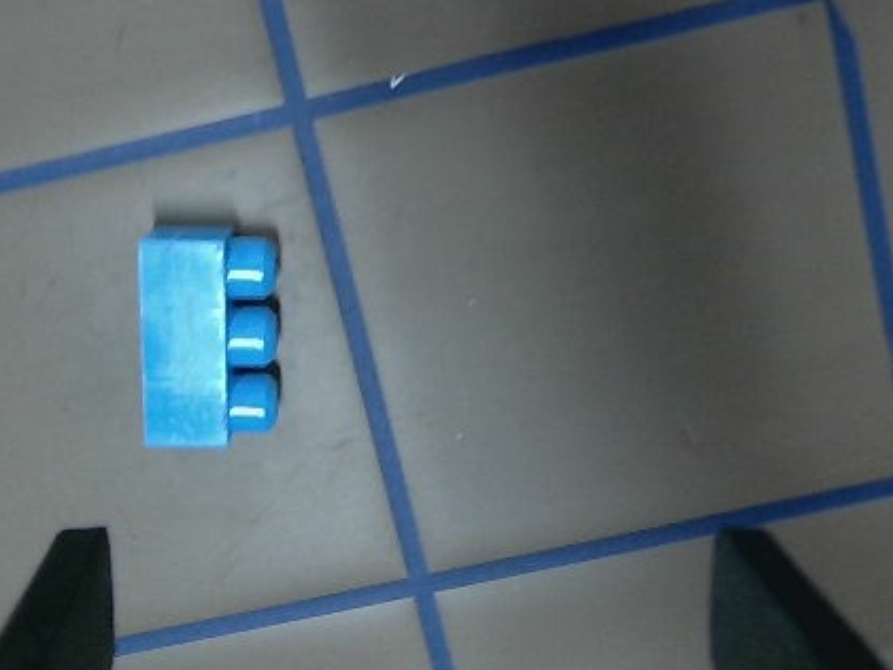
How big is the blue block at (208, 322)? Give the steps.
Physical size ≈ 9.5 cm
Opposite edges: (206, 229), (212, 446)
Apparent size = √((212 − 206)² + (446 − 229)²) = 217 px
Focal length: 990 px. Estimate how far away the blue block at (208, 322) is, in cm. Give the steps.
Distance from the camera = focal length × physical size ÷ apparent size = 990 × 9.5 ÷ 217 = 43.3 cm
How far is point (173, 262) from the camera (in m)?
0.423
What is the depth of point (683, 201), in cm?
44.4
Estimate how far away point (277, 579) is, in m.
0.477
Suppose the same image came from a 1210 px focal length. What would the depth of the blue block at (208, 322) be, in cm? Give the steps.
Distance from the camera = focal length × physical size ÷ apparent size = 1210 × 9.5 ÷ 217 = 53.0 cm
